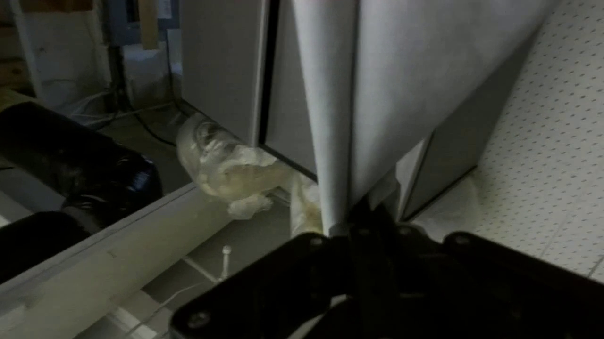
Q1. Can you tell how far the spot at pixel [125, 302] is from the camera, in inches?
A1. approximately 51.1 inches

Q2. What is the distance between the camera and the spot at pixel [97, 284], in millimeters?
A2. approximately 1137 millimeters

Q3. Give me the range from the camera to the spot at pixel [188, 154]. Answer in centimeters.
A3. approximately 114.8 centimeters

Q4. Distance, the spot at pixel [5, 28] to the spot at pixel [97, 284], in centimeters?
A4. approximately 224.1 centimeters

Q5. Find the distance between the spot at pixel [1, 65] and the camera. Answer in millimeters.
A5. approximately 2385 millimeters

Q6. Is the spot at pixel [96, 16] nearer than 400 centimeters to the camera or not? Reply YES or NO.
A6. YES

